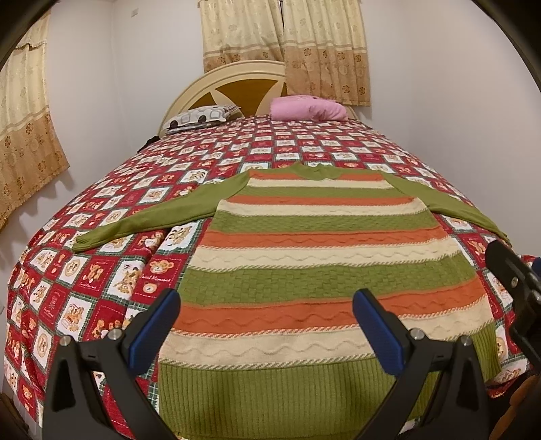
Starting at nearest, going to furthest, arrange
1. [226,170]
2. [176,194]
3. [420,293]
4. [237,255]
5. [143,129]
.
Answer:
1. [420,293]
2. [237,255]
3. [176,194]
4. [226,170]
5. [143,129]

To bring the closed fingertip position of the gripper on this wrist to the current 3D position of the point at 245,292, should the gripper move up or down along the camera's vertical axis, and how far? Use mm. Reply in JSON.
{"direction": "down", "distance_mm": 34}

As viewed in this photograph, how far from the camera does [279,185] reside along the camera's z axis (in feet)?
1.455

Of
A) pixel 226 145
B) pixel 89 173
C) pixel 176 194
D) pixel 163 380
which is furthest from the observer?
pixel 89 173

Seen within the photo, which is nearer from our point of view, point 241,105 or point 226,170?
point 226,170

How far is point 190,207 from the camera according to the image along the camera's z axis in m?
0.386

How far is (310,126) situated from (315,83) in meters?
0.739

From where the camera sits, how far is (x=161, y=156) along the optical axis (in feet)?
2.836

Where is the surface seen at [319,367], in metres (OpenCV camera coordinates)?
(0.050, 0.125, 0.156)

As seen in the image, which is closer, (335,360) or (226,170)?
(335,360)

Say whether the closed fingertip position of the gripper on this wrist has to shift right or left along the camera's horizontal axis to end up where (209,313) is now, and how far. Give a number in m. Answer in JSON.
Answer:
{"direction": "left", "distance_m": 0.060}

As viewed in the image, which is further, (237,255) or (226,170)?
(226,170)

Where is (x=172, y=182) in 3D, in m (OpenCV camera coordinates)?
(-0.266, -0.141, 0.549)

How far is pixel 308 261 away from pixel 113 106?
95.71 inches

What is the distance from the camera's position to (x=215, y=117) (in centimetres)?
133.8

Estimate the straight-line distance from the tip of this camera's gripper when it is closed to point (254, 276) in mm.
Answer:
115

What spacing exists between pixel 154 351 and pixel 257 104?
1880 millimetres

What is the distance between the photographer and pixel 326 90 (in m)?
1.403

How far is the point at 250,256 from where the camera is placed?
0.888 feet

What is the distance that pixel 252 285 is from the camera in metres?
0.234

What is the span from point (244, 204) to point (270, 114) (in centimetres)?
111.9

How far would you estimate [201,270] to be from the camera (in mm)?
257

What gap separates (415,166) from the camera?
0.547 m

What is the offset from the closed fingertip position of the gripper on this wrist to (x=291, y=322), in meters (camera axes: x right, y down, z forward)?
(0.028, 0.057, 0.064)

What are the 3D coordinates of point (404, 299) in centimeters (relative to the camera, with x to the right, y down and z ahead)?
(16.1, 7.8, 18.9)

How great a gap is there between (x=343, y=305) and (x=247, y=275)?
0.117 metres

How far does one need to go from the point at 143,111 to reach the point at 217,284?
2.222 meters
